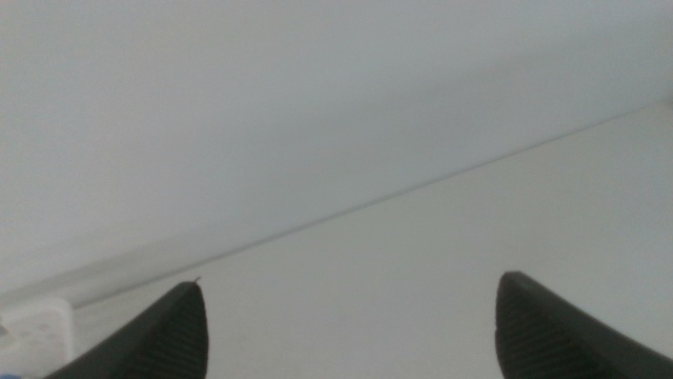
Depth reading at the spot at column 484, row 178 in cm?
=> 65.6 cm
Please estimate how far the spot at column 426, row 316 lies from the spot at column 359, row 160. In cm, please.
=> 19.2 cm
Can you tell if the spot at column 375, row 275 is more than 30 cm away from the camera?
=> yes
What's the z-distance of the spot at column 426, row 316 from the camera in cm?
=> 52.8 cm
please estimate depth for the spot at column 102, row 217
In cm, please.
=> 47.5 cm
Along the viewing direction, how far away is the spot at column 429, row 68 in cm?
=> 49.4 cm
The spot at column 359, row 160 is how far from the camera in cm?
=> 55.8 cm
The spot at column 472, row 315: less than 20 cm from camera?
=> no
